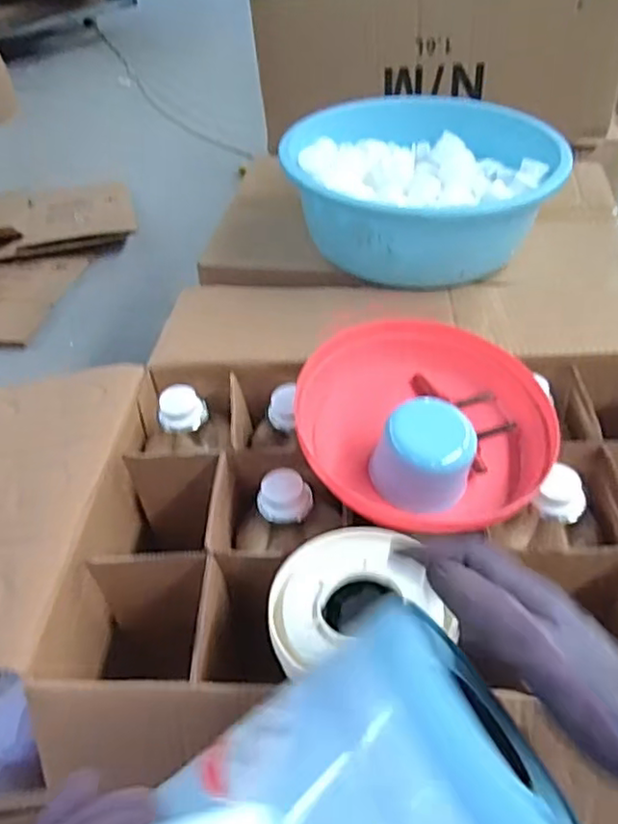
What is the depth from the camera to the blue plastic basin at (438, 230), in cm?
89.1
